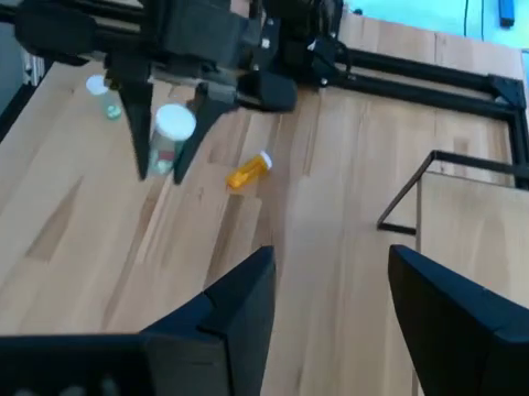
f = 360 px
### The yellow bottle located at (259, 164) on the left side of the tool? (yes/no)
Yes.

### To point the jaws dead-on at the white bottle located at (176, 122), how much should they move horizontally and vertically in the tool frame?
The offset is 96 mm left and 20 mm up.

### How far in front of the end effector tip, along its axis, is the white bottle located at (176, 122)?
146 mm or so.

### depth of the yellow bottle located at (259, 164)
Around 476 mm.

